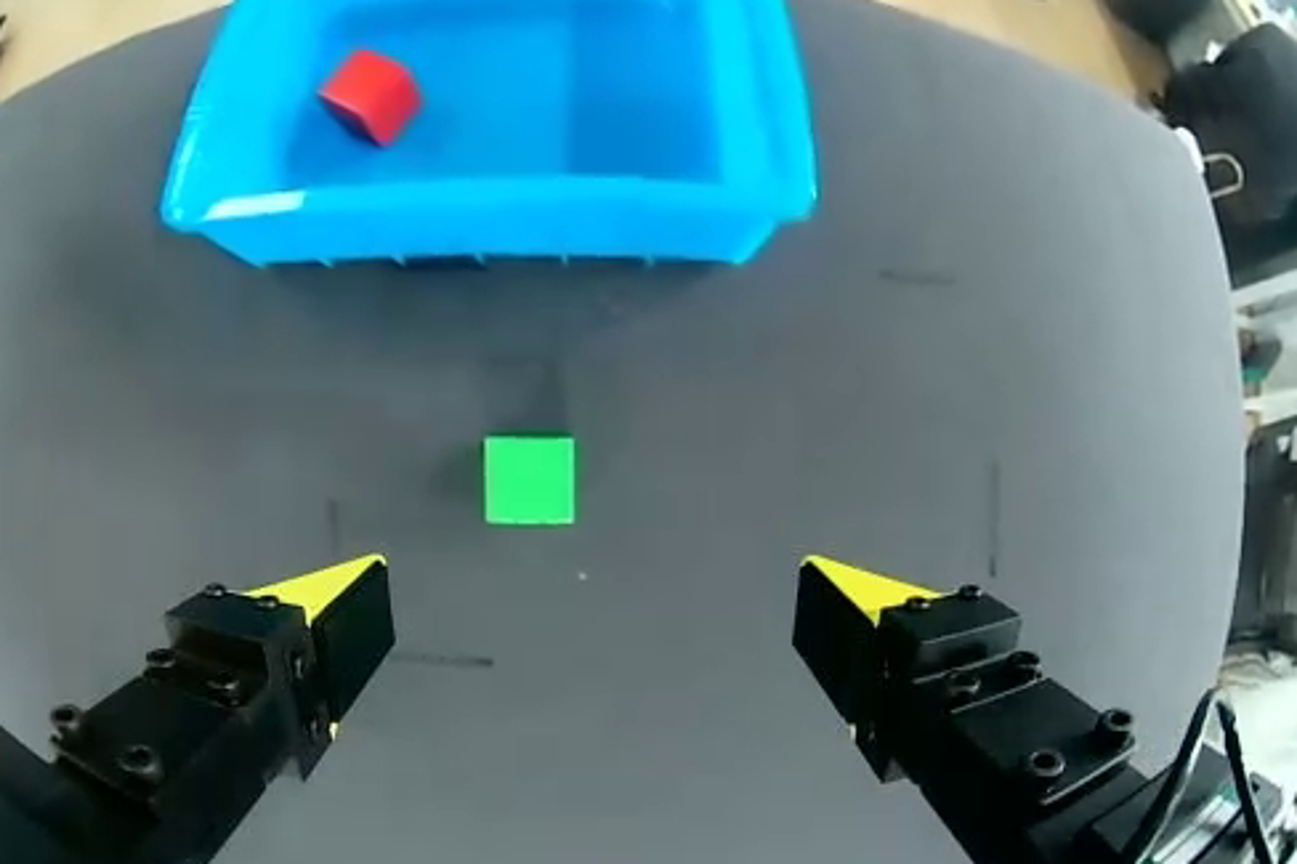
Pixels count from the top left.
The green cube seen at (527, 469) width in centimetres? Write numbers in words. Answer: three centimetres
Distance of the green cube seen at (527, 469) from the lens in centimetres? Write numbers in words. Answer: nineteen centimetres
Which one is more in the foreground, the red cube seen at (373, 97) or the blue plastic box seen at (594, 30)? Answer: the red cube
